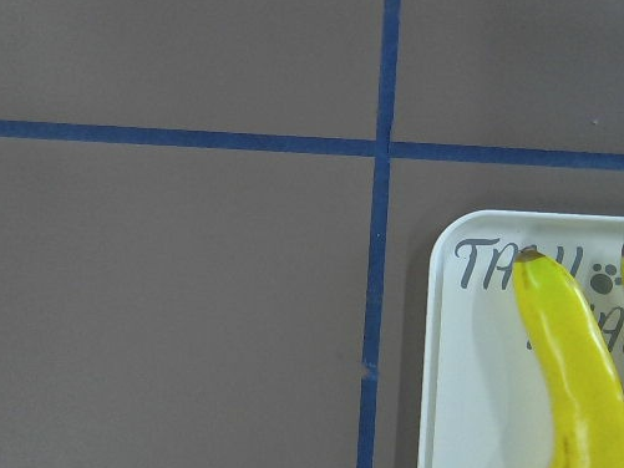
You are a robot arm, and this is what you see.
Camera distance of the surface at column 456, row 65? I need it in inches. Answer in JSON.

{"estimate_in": 14.0}

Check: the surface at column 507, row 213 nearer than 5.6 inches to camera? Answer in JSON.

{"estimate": false}

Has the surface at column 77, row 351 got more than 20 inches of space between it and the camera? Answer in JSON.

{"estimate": false}

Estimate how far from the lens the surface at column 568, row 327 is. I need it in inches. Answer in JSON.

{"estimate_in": 12.9}

